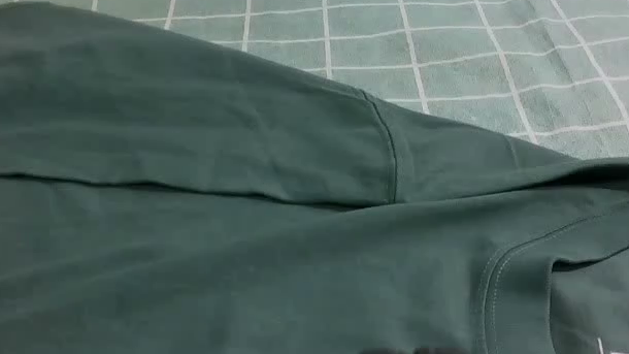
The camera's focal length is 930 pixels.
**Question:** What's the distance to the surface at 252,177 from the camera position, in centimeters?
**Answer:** 42.9 cm.

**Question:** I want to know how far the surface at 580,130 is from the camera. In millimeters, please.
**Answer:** About 447 mm from the camera.

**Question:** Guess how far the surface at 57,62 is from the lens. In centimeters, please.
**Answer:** I'd estimate 50.0 cm.

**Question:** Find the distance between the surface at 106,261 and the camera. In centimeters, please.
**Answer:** The depth is 38.4 cm.

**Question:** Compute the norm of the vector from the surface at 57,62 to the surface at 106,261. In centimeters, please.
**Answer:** ~15.8 cm

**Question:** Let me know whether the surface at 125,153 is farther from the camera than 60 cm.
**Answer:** nope

